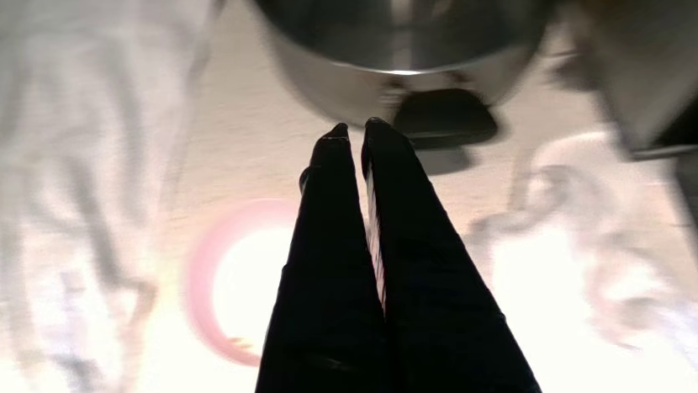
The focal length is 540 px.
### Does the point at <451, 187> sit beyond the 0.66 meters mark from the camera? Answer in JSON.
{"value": false}

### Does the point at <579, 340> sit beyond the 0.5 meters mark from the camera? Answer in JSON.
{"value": false}

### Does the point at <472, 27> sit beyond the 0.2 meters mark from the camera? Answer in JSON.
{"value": true}

